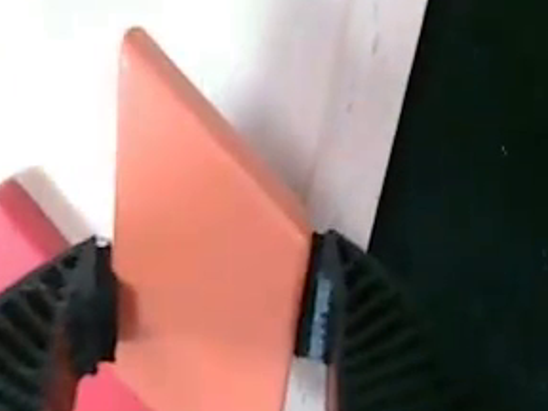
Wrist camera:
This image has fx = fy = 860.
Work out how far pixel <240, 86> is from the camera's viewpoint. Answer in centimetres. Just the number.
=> 13.8
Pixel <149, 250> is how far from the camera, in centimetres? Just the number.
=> 12.3
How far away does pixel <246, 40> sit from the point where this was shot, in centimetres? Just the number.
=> 13.5
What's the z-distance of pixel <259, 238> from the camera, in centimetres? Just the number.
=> 12.0
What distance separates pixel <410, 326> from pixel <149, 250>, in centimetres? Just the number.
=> 3.7
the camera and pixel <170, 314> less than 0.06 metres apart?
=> nope
